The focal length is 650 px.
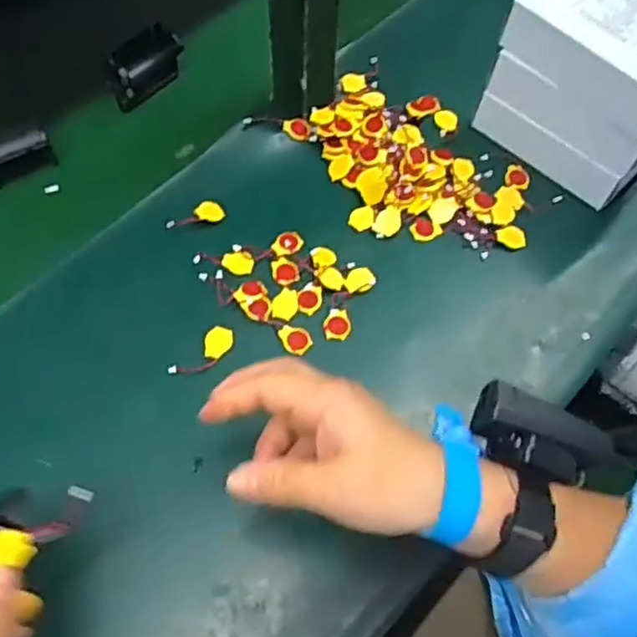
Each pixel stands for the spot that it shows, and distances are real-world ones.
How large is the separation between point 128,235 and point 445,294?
0.255m

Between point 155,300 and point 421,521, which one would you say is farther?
point 155,300

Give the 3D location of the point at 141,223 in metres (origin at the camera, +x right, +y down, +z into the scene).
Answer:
(-0.141, -0.075, 0.518)

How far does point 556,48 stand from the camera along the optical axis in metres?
0.510

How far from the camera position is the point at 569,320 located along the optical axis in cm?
51.7

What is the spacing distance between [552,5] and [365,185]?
189 mm

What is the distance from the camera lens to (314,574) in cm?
41.4

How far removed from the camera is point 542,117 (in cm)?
55.7

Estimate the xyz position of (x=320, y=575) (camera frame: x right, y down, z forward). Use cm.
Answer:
(0.1, 16.4, 41.3)

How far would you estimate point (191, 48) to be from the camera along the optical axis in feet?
2.092

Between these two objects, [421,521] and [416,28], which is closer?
[421,521]

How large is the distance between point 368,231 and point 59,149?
0.942 ft

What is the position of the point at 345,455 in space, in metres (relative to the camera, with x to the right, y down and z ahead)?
(0.014, 0.069, 0.329)

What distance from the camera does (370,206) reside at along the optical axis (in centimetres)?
54.7

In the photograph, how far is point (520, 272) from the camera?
538mm

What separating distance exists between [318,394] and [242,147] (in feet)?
0.999

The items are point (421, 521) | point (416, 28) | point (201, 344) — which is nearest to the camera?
point (421, 521)

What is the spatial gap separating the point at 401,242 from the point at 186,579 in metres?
0.304

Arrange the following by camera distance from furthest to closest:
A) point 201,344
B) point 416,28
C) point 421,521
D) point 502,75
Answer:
1. point 416,28
2. point 502,75
3. point 201,344
4. point 421,521

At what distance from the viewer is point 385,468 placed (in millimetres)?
326

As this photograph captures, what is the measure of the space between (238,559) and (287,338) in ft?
0.529

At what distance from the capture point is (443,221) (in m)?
0.546
